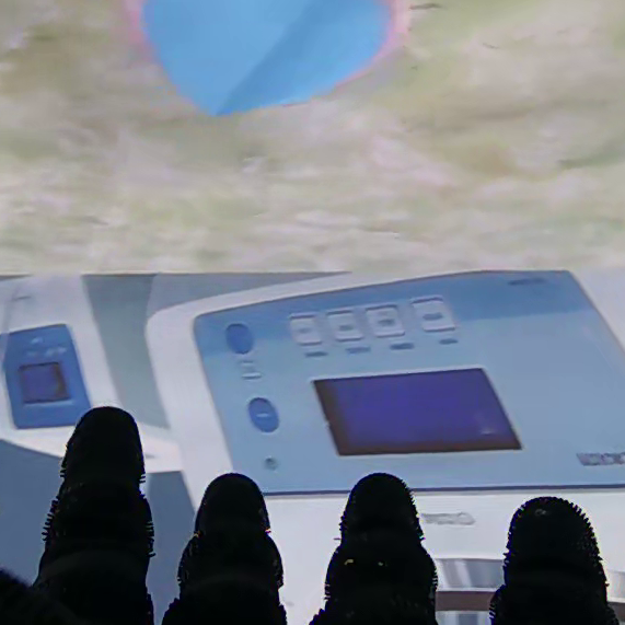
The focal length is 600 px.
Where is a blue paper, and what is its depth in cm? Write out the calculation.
Location: (266, 30)
Edges: (153, 46), (387, 6)
Size in pixels = √((387 - 153)² + (46 - 6)²) = 237 px
Physical size ≈ 7.7 cm
Distance = focal length × physical size / size in pixels = 600 × 7.7 / 237 = 19.5 cm
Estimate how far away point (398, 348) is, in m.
0.479
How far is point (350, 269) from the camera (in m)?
0.446
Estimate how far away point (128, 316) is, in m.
0.550
